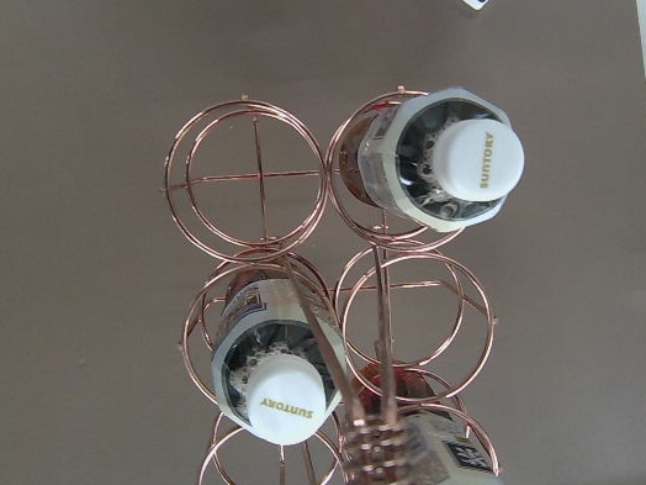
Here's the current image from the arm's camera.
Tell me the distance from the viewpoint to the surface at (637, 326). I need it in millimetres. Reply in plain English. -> The surface at (637, 326) lies at roughly 505 mm from the camera.
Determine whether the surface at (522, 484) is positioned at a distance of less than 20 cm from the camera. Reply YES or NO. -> NO
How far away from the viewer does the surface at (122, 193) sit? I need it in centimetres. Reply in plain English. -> The estimated depth of the surface at (122, 193) from the camera is 47.9 cm.
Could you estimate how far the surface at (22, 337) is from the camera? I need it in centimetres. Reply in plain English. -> The distance between the lens and the surface at (22, 337) is 48.2 cm.
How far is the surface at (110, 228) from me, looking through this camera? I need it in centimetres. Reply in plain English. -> The depth of the surface at (110, 228) is 48.0 cm.
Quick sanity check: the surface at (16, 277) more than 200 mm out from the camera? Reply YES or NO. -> YES
